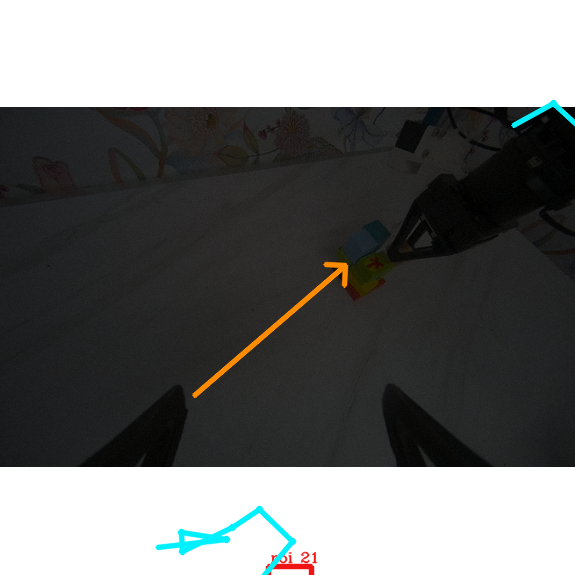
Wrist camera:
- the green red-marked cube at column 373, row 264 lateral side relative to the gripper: right
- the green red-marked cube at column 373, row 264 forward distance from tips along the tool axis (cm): 19
